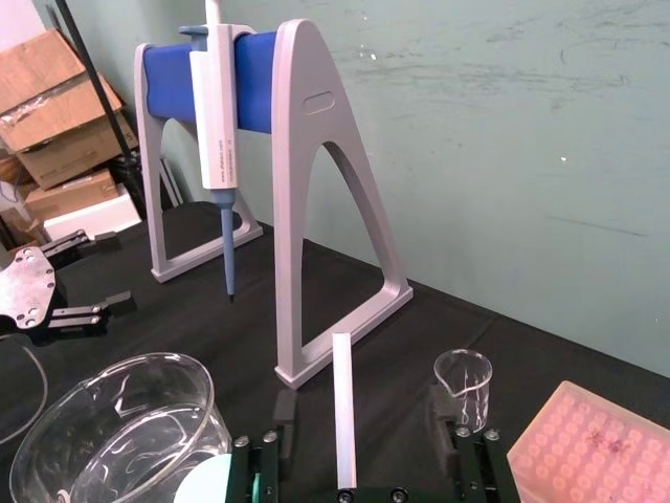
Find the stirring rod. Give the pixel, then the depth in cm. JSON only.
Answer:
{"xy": [343, 410], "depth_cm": 15.5}

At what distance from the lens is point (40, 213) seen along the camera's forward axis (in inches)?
58.65

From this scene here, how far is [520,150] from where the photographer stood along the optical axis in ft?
1.899

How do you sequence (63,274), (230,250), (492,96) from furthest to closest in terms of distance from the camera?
(63,274) > (492,96) > (230,250)

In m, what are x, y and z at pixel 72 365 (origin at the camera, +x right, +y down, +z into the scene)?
(-0.281, 0.113, 0.431)

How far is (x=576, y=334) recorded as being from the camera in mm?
657

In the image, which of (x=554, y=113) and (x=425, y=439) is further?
(x=554, y=113)

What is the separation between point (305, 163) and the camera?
11.67 inches

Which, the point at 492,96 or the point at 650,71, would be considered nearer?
the point at 650,71

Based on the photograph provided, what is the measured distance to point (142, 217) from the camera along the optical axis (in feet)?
5.556

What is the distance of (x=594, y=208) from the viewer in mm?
544

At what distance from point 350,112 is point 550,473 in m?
0.264

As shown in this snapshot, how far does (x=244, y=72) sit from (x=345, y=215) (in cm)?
61.9

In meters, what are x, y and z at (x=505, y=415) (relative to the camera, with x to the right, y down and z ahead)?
(0.125, 0.118, 0.309)

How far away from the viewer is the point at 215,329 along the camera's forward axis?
0.447 meters

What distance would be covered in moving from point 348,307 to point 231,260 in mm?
141

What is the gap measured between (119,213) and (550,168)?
150.0 centimetres

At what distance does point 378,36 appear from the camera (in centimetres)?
65.5
